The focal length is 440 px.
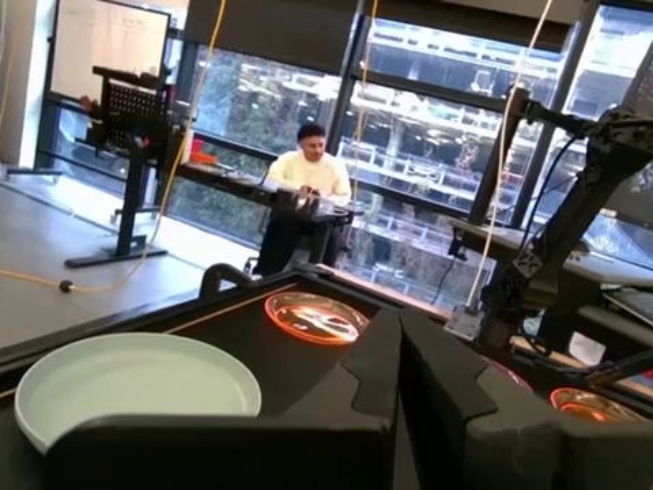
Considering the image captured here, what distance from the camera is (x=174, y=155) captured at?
2633mm

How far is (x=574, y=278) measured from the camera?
98.5 cm

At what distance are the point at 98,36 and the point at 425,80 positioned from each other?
2.746 metres

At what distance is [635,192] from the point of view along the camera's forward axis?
3.233 feet

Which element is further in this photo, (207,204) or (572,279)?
(207,204)

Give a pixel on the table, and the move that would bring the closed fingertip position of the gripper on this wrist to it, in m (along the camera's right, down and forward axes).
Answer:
[237,177], offset (-0.540, -0.418, 2.540)

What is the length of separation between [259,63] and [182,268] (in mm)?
1729

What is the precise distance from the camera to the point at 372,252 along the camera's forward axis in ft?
11.330

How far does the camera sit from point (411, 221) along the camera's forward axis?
10.899 ft

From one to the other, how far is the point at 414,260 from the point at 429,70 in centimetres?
140.2

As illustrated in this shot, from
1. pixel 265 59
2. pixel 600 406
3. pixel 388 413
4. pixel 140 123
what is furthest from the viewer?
pixel 265 59

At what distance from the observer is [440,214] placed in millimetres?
3246

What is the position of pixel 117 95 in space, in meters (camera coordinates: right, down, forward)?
(-1.176, -0.842, 2.557)

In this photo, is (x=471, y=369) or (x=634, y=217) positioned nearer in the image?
(x=471, y=369)

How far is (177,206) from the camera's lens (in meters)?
3.850

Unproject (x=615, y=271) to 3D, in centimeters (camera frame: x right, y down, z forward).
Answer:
(77.8, 7.1, 113.0)

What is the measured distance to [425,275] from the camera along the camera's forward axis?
3.331m

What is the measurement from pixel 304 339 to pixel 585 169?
45.2 centimetres
